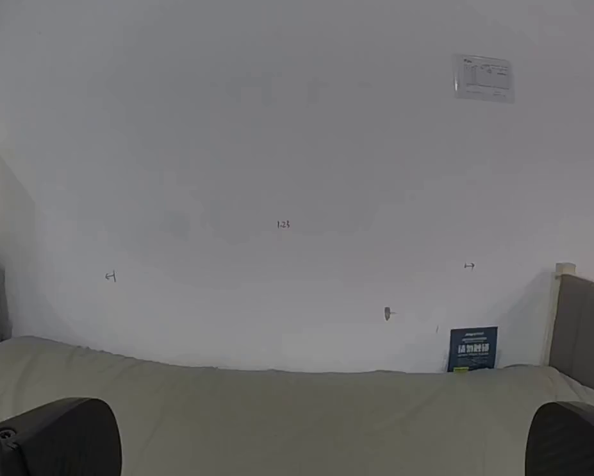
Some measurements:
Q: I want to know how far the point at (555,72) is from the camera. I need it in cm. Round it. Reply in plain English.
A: The distance between the lens and the point at (555,72) is 101 cm.
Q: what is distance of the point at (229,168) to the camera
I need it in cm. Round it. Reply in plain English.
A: The point at (229,168) sits 115 cm from the camera.
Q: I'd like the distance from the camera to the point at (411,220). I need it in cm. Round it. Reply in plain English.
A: In camera coordinates, the point at (411,220) has a depth of 111 cm.
